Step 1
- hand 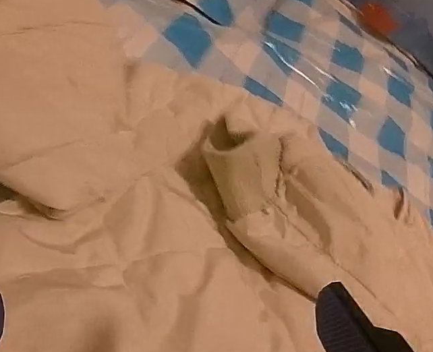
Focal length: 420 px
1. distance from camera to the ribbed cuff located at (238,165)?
About 298 mm
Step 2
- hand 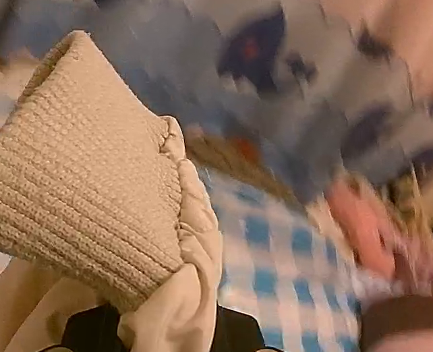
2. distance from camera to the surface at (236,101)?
About 1002 mm
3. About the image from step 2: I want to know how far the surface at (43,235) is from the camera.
About 76 mm
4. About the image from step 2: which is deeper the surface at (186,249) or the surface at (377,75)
The surface at (377,75)
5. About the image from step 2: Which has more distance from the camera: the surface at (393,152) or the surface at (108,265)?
The surface at (393,152)
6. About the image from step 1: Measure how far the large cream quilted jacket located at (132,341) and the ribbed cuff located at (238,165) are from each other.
About 151 mm
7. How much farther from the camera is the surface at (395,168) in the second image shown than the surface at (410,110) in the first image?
698 mm
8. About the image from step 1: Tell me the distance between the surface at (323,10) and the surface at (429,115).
About 261 mm
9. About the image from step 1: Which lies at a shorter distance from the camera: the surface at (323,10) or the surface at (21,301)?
The surface at (21,301)
